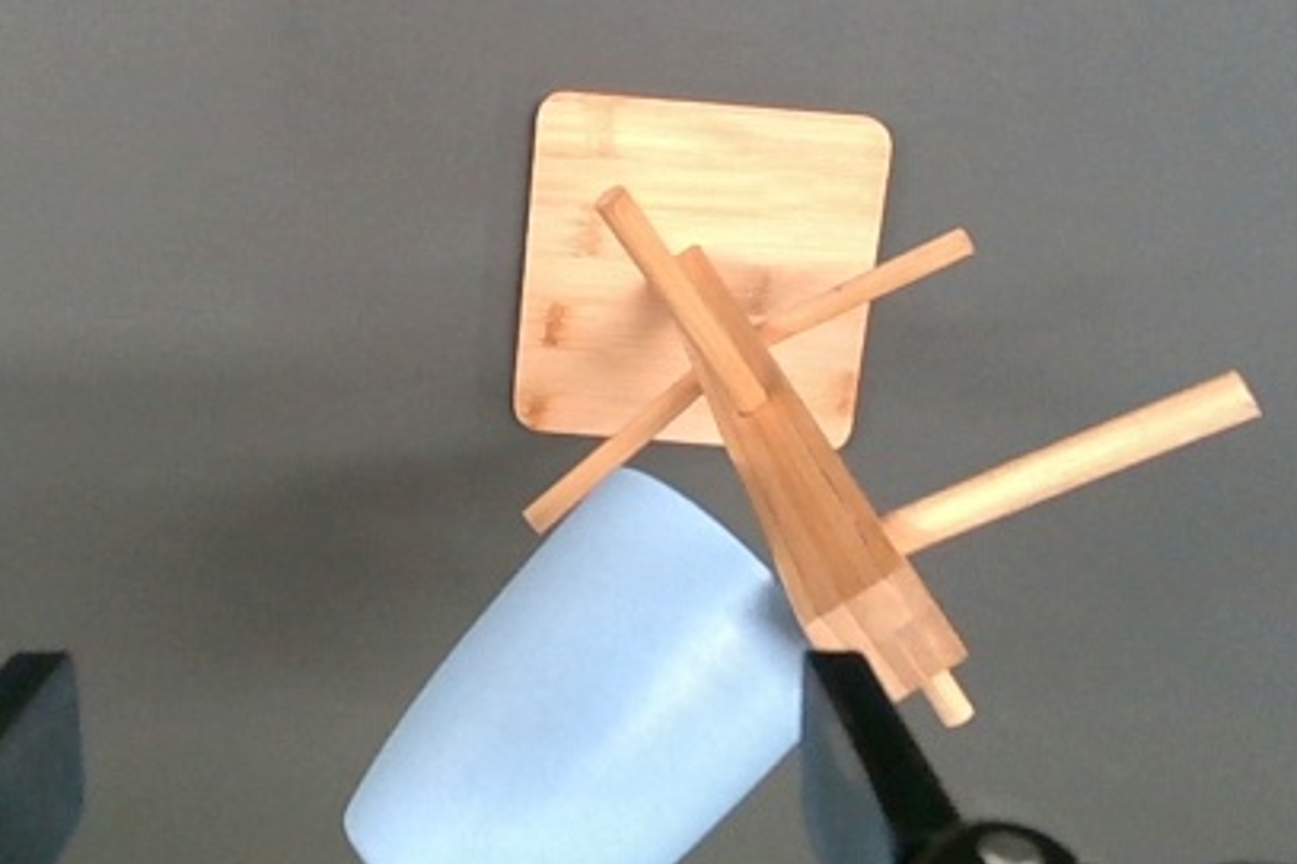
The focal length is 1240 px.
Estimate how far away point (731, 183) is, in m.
0.56
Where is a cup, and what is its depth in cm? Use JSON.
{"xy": [619, 699], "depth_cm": 26.4}
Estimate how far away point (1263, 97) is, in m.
0.56
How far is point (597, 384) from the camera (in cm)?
58.2
